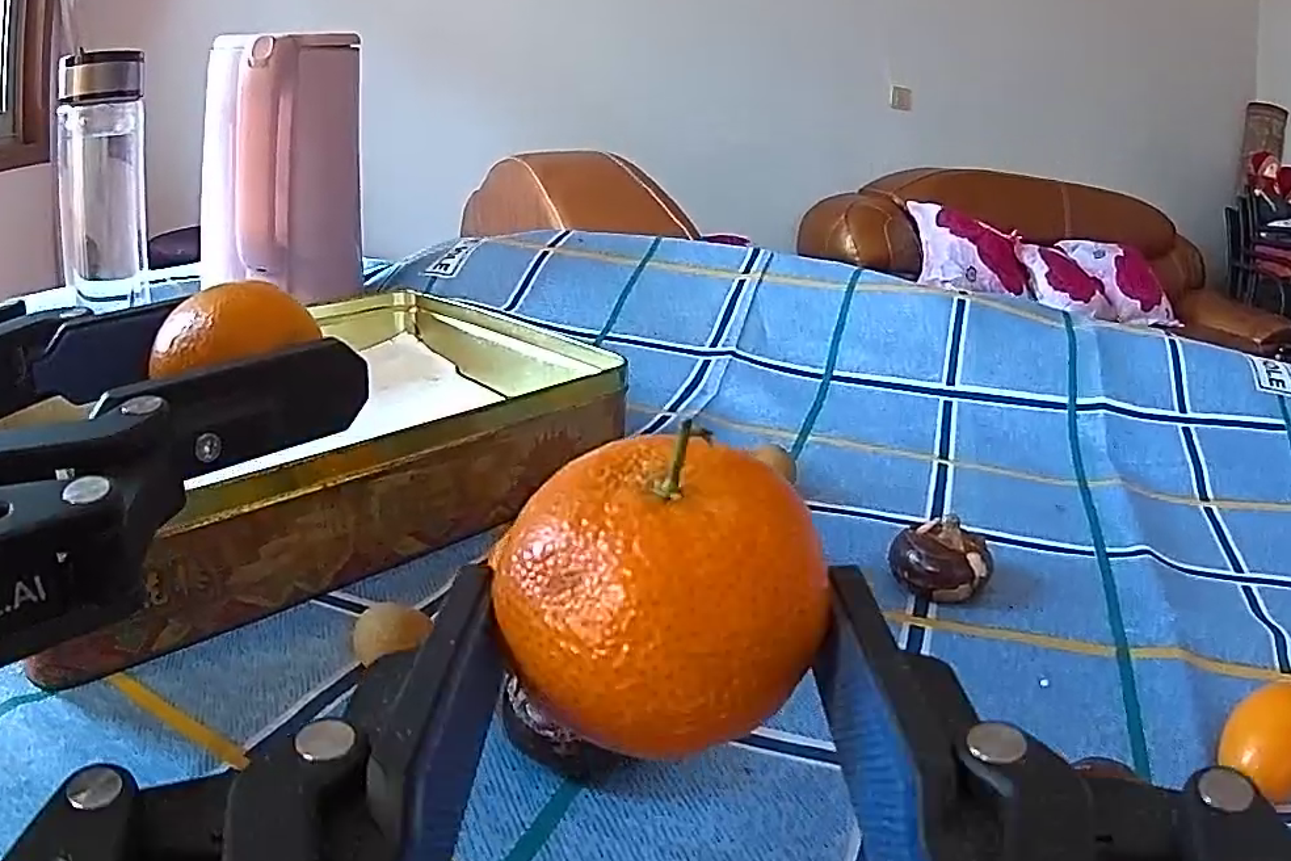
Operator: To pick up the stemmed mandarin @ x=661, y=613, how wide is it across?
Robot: It measures about 4.4 centimetres.
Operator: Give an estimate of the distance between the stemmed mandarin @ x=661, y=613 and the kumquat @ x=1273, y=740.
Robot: Estimated: 20.0 centimetres.
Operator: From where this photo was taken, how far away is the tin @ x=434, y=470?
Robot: Looks like 28.9 centimetres.
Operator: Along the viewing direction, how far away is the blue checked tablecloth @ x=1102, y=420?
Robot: I'd say 42.6 centimetres.
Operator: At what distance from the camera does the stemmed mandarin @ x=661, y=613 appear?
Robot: Roughly 9.1 centimetres.
